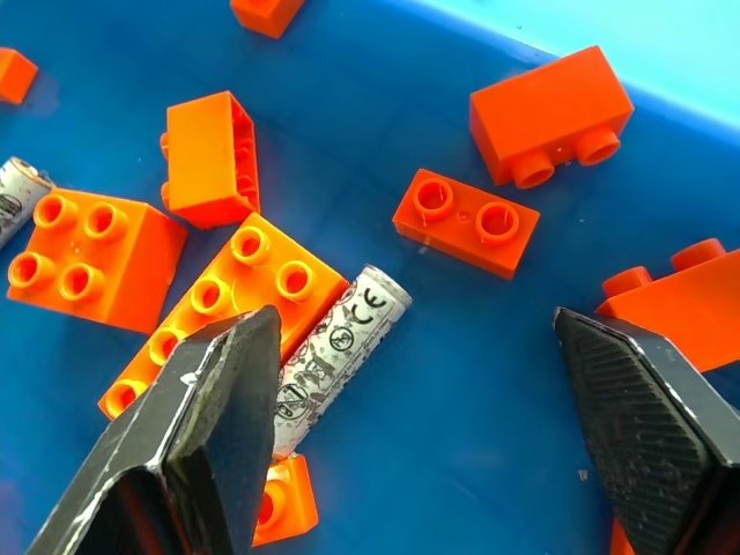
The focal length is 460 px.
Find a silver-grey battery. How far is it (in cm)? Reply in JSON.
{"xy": [340, 343], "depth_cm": 10.4}
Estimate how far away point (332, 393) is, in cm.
10.6
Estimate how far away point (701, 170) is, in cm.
10.1
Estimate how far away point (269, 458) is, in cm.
8.6
